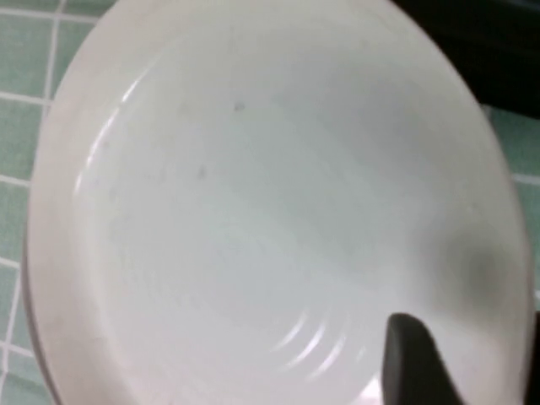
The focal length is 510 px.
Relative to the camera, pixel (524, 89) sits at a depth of 189 millimetres.
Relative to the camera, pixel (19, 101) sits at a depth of 263 millimetres.
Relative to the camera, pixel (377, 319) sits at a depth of 156 millimetres.
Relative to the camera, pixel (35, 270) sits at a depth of 236 millimetres.
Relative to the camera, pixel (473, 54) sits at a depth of 191 millimetres.
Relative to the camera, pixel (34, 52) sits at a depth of 260 millimetres.
